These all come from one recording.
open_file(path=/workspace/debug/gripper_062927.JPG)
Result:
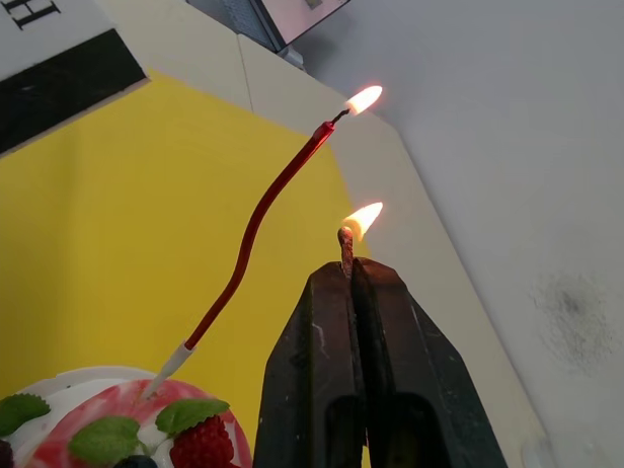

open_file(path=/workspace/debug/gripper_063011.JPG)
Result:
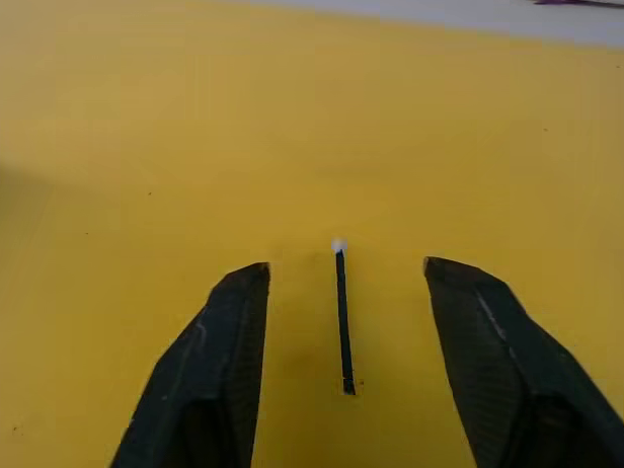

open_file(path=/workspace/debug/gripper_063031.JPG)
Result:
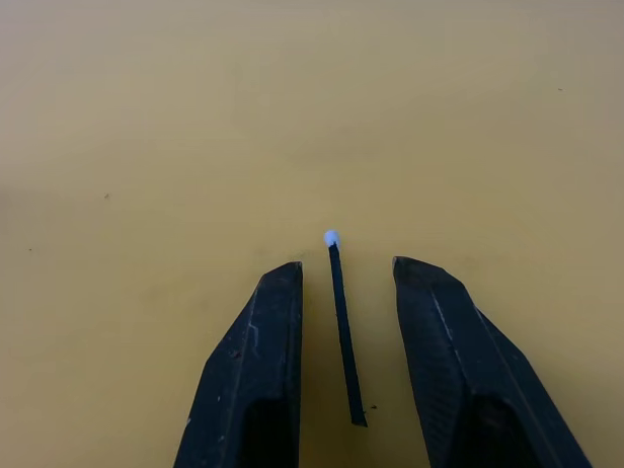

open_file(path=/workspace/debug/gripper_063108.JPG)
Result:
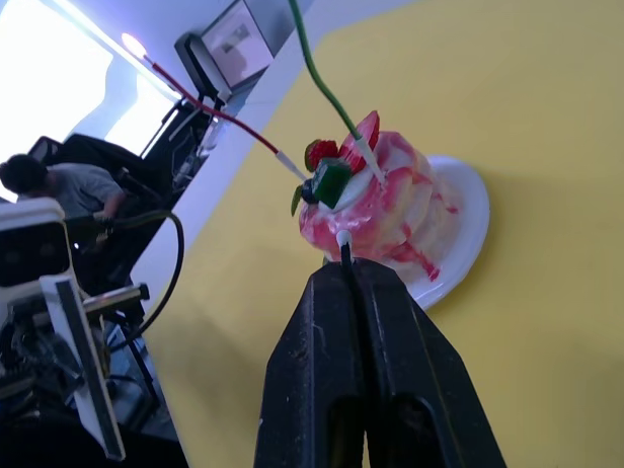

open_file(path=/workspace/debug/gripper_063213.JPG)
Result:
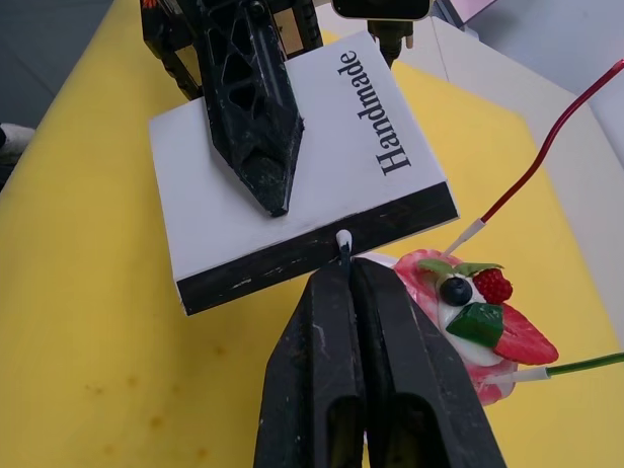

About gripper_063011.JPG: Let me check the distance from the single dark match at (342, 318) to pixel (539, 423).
6.0 cm
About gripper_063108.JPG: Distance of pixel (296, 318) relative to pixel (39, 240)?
23.1 cm
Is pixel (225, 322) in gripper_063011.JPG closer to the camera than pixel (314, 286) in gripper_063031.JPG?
yes
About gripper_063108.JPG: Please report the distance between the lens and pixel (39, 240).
23.8 cm
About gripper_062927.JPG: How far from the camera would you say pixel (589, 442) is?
44.3 cm
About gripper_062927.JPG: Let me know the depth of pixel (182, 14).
50.2 cm
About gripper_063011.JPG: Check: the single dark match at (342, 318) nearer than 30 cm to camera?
yes
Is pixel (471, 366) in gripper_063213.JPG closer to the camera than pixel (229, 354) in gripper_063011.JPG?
no
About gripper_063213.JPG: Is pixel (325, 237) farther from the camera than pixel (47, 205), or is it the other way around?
pixel (47, 205)
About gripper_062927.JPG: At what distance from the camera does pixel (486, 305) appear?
61.8 cm
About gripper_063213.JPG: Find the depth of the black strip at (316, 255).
11.1 cm
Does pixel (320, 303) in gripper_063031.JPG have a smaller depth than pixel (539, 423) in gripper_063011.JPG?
no
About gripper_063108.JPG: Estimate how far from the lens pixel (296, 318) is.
7.4 cm
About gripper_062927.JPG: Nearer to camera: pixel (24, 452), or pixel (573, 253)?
pixel (24, 452)
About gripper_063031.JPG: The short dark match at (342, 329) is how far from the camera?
9.7 cm
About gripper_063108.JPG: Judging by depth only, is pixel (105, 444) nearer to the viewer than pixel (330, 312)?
no
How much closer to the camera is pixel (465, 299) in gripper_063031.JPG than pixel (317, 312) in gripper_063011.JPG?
4.2 cm
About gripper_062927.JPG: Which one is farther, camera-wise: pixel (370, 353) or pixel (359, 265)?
pixel (359, 265)
